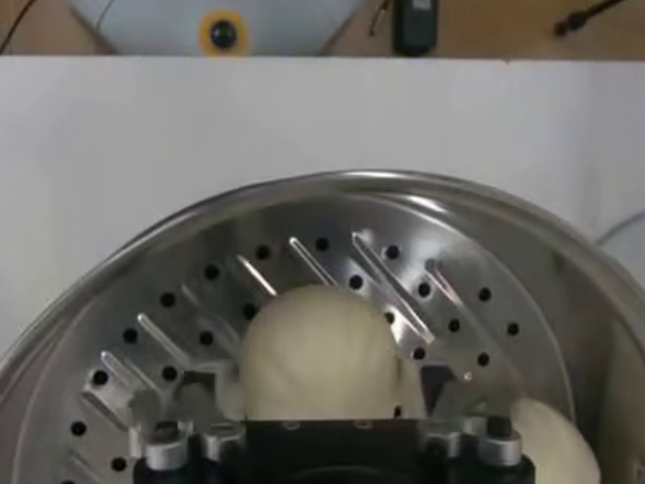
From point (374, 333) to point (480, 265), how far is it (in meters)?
0.07

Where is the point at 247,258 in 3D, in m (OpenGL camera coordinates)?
(-0.035, -0.007, -0.232)

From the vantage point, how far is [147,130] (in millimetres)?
360

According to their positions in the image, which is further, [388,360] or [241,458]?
[388,360]

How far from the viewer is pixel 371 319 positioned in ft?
0.79

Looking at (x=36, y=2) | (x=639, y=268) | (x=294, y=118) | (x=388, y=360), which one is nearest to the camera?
(x=388, y=360)

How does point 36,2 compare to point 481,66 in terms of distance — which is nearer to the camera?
point 481,66

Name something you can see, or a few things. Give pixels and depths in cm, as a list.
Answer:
- bun (319, 357): 23.0 cm

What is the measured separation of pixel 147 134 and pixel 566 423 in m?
0.32

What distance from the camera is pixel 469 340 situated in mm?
266

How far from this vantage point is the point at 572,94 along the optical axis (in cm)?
45.1

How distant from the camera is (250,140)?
0.38 metres

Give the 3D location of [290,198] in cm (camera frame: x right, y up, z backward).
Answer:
(-1.1, 1.5, -17.1)

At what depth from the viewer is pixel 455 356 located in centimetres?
26.7

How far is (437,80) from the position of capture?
0.42m

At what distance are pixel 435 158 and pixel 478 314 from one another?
0.623 ft

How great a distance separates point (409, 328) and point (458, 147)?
0.22 meters

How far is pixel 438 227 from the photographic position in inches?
9.90
